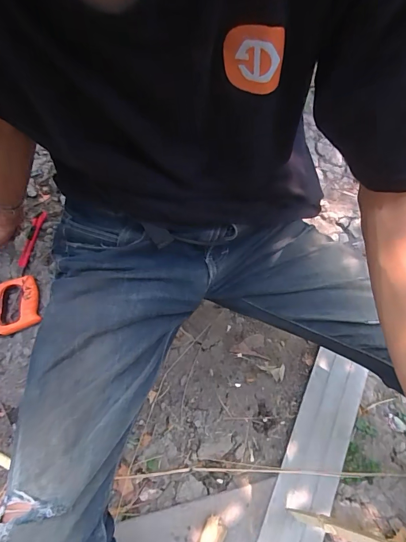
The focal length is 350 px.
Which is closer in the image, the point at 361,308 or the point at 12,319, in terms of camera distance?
the point at 361,308

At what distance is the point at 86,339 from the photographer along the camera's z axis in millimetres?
441

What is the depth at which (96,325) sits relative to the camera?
443 millimetres

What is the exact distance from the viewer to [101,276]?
1.523 feet

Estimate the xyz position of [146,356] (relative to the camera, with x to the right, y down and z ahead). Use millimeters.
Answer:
(-78, 118, 486)

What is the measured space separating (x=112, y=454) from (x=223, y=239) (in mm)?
300

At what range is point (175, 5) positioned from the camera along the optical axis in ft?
0.77

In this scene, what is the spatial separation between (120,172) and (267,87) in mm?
166

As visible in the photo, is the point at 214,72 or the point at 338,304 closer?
the point at 214,72

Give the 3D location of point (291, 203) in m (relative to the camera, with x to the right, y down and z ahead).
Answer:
(0.122, -0.092, 0.484)

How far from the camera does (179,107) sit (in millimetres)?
316

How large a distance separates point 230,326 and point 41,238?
0.49 metres

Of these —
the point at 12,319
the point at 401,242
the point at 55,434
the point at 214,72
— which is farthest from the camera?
the point at 12,319

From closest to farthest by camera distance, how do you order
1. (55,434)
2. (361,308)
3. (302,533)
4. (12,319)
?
(55,434) → (361,308) → (302,533) → (12,319)

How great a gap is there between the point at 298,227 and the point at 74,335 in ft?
1.18

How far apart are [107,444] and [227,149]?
14.49 inches

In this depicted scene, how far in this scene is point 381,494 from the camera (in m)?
0.66

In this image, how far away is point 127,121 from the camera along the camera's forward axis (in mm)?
319

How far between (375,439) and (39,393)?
0.64m

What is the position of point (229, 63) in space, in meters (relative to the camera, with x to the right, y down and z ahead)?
(0.021, -0.168, 0.286)

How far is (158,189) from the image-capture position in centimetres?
39.9

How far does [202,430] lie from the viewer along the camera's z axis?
28.13 inches

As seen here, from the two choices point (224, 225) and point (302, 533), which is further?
point (302, 533)
